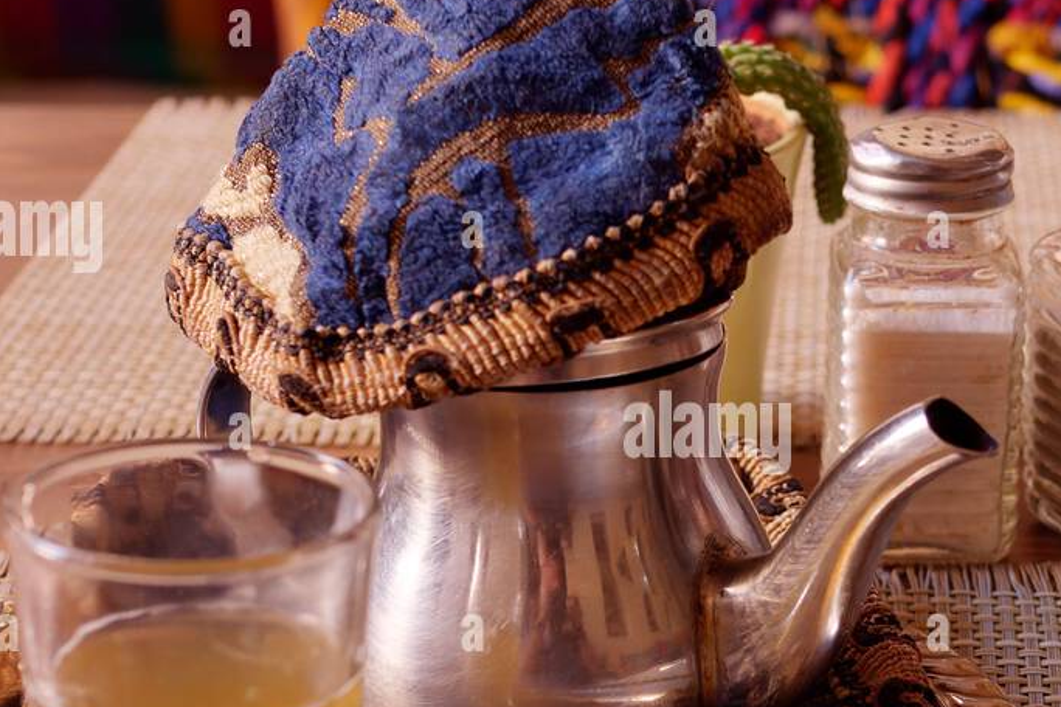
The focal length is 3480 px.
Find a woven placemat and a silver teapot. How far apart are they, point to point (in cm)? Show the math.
Woven placemat: at (104, 315), depth: about 98.3 cm
Silver teapot: at (605, 560), depth: about 68.0 cm
Gap in the image plane: about 16.3 cm
Depth gap = 98.3 - 68.0 = 30.3 cm
Distance = sqrt(gap in the image plane^2 + depth gap^2) = sqrt(16.3^2 + 30.3^2) = 34.4 cm
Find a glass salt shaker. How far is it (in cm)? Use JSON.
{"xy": [929, 318], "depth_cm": 81.9}
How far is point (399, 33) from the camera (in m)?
0.67
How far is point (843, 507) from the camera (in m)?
0.68
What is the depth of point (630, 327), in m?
0.65
